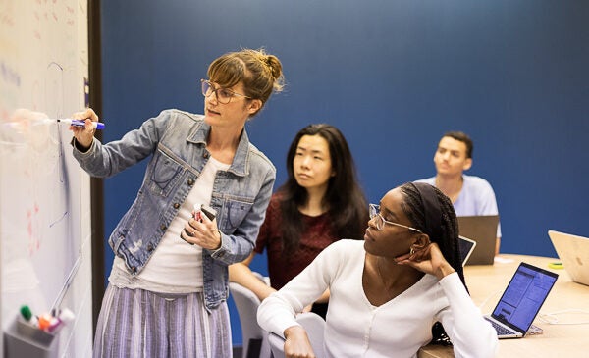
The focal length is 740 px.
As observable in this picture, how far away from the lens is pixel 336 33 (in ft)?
17.0

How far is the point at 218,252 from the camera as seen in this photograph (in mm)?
2373

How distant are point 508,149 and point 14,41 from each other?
15.0 feet

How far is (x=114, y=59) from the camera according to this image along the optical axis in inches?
187

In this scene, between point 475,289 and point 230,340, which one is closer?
point 230,340

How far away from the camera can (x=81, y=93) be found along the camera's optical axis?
120 inches

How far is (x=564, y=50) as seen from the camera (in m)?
5.56

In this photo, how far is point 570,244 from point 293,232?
1266 millimetres

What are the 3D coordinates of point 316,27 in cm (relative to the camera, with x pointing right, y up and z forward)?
(15, 105, 515)

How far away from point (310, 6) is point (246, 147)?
2.81 metres

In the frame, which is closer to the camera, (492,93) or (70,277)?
(70,277)

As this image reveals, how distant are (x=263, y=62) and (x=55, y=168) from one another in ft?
2.61

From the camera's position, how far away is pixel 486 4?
542cm

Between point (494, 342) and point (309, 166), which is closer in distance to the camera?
point (494, 342)

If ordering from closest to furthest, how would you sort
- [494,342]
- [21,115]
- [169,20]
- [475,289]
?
[21,115], [494,342], [475,289], [169,20]

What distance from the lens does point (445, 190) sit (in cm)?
470

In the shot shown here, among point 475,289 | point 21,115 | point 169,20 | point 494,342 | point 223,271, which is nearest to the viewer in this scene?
point 21,115

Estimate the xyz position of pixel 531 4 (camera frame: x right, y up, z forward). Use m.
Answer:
(1.75, 1.29, 5.48)

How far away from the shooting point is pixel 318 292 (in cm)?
248

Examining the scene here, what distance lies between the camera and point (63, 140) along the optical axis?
89.2 inches

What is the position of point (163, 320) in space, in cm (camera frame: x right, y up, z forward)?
(-43, -46, 242)

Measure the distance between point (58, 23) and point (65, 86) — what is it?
21 centimetres

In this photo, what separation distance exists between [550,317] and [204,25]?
3.07 m
